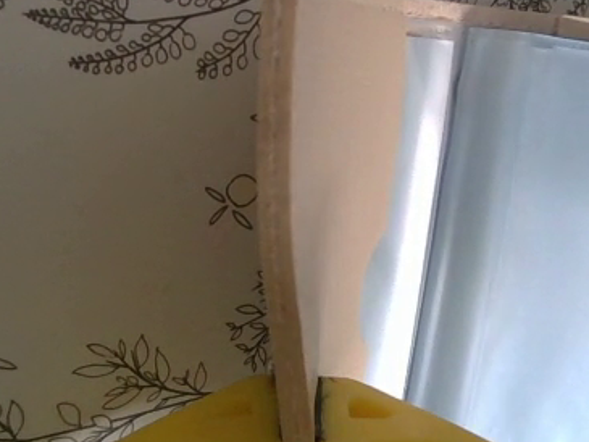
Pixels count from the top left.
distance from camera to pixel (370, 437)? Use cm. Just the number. 7.3
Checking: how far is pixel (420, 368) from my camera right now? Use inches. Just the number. 5.2
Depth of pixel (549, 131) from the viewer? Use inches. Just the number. 4.9
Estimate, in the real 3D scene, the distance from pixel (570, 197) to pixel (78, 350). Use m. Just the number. 0.100
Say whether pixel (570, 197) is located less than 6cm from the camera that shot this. no
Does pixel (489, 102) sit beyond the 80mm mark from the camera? yes
